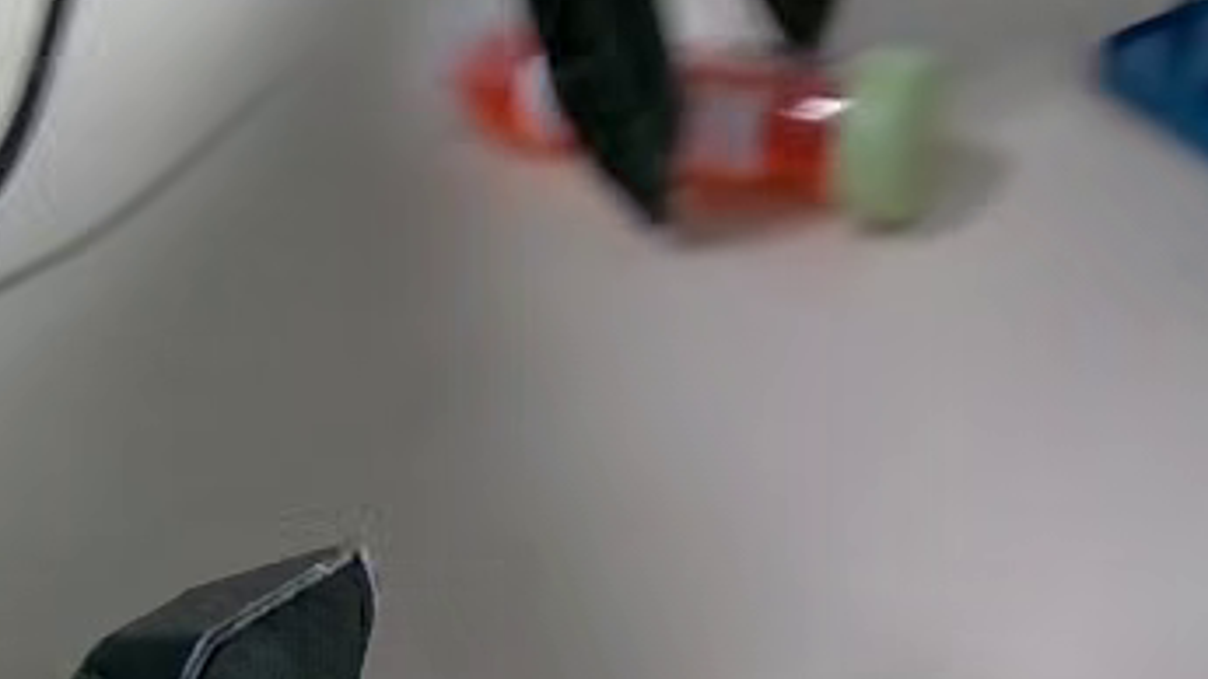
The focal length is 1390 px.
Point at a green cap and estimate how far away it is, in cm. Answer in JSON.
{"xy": [894, 85], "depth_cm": 26.6}
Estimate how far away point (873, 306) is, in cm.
26.2
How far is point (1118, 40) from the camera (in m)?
0.302
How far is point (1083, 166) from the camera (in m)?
0.289
